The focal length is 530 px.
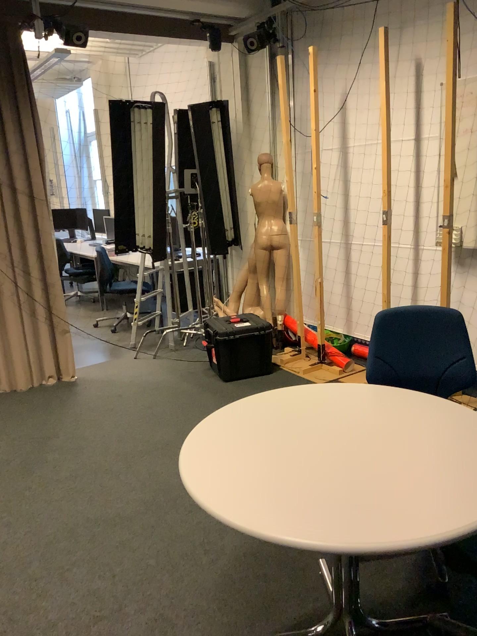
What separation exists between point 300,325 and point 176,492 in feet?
7.40

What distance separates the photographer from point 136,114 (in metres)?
4.49

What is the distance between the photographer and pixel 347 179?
13.6ft

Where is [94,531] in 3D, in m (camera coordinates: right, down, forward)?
(-0.65, 1.00, 2.39)

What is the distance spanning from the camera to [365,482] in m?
1.37

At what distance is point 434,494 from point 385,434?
34 cm

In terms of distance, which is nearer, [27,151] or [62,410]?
[62,410]

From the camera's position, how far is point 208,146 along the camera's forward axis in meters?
4.67

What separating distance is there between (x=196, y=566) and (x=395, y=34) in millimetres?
3536

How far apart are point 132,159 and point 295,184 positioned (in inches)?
59.5

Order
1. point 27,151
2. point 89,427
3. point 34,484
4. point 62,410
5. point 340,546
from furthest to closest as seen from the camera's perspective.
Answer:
point 27,151, point 62,410, point 89,427, point 34,484, point 340,546

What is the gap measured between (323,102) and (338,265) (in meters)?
1.32

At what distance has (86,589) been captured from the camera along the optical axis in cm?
206

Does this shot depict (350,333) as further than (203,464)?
Yes

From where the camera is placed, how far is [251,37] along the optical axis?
4336 mm

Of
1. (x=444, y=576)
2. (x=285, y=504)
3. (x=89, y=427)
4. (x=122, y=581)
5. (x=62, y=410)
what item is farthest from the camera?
(x=62, y=410)

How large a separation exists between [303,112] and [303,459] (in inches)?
126

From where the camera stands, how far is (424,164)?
3617mm

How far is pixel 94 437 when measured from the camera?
3.31m

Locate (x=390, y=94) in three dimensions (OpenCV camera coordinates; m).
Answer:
(1.08, -1.53, 3.73)

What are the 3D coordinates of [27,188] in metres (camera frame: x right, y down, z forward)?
(-1.62, -0.94, 4.06)

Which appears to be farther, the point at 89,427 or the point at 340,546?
the point at 89,427

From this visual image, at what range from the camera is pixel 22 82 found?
13.1 feet
